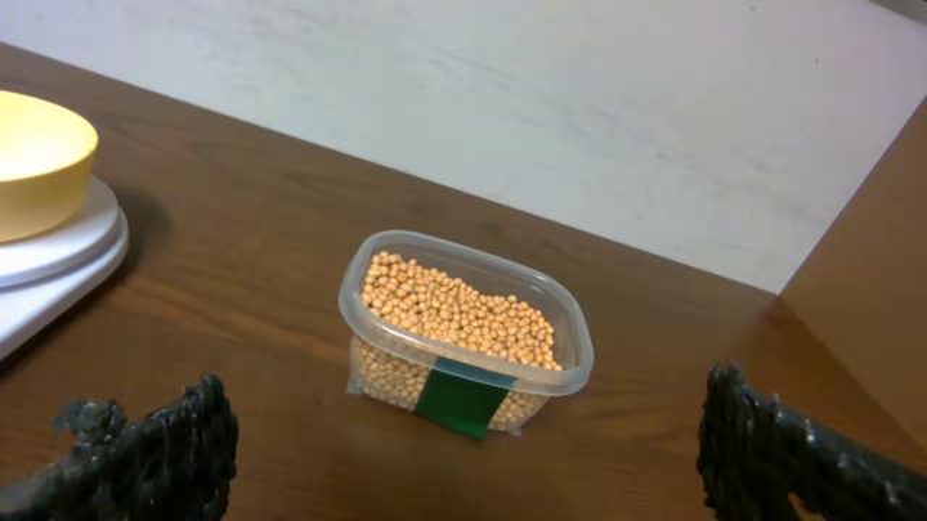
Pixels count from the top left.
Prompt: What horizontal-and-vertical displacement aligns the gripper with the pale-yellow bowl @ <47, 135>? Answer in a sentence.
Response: Move the gripper 10.4 inches to the left and 0.8 inches up.

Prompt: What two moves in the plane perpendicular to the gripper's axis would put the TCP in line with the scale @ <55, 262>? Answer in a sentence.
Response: In the end effector's frame, pointing the fingers straight at the scale @ <55, 262> calls for a shift of 8.9 inches to the left and 1.5 inches down.

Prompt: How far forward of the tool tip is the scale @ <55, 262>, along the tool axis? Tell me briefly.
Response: Approx. 6.4 inches.

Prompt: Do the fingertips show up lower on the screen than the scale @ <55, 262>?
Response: Yes.

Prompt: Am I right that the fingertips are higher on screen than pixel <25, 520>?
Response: Yes.

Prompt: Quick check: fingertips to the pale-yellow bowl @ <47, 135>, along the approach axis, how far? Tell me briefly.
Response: Approximately 9.0 inches.

